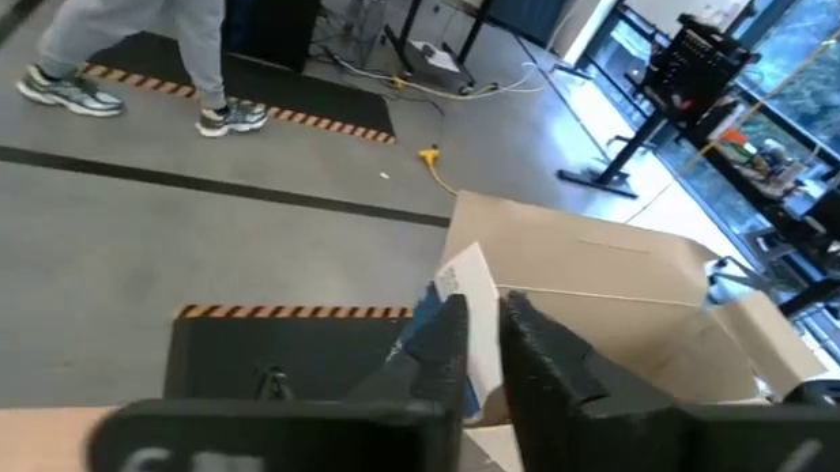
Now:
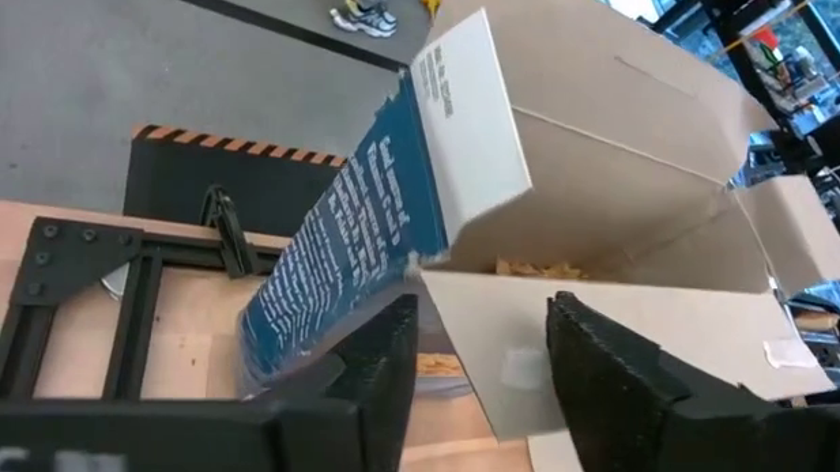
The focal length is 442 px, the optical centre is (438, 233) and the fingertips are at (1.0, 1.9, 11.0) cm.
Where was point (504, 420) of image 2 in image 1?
out of view
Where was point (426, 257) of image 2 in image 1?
[467, 418]
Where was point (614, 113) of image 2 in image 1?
[588, 270]
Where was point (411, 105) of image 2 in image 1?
[438, 306]
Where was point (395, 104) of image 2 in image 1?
[425, 302]
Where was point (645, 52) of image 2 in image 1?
[602, 233]
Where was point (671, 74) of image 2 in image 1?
[626, 241]
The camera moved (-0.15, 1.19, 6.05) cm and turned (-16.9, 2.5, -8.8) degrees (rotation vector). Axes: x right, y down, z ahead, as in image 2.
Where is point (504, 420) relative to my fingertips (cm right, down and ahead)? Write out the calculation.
Same point in image 1: out of view, so can't triangulate
Depth ≈ 9.9 cm
Right of the camera = (x - centre x) × depth / focal length = (504 - 438) × 9.9 / 442 = 1.5 cm
Down from the camera = (y - centre y) × depth / focal length = (420 - 233) × 9.9 / 442 = 4.2 cm
From the fingertips = (right, down, depth) - fingertips = (1.5, 4.2, 9.9) - (1.0, 1.9, 11.0) = (0.5, 2.3, -1.1) cm
Between the fingers? no
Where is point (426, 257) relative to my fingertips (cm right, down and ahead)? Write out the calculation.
Same point in image 1: (467, 418)
Lens distortion: small, but there's too little parallax to triangulate reliably
Depth ≈ 11.1 cm
Right of the camera = (x - centre x) × depth / focal length = (426 - 438) × 11.1 / 442 = -0.3 cm
Down from the camera = (y - centre y) × depth / focal length = (257 - 233) × 11.1 / 442 = 0.6 cm
From the fingertips = (right, down, depth) - fingertips = (-0.3, 0.6, 11.1) - (1.0, 1.9, 11.0) = (-1.3, -1.3, 0.1) cm
Between the fingers? maybe
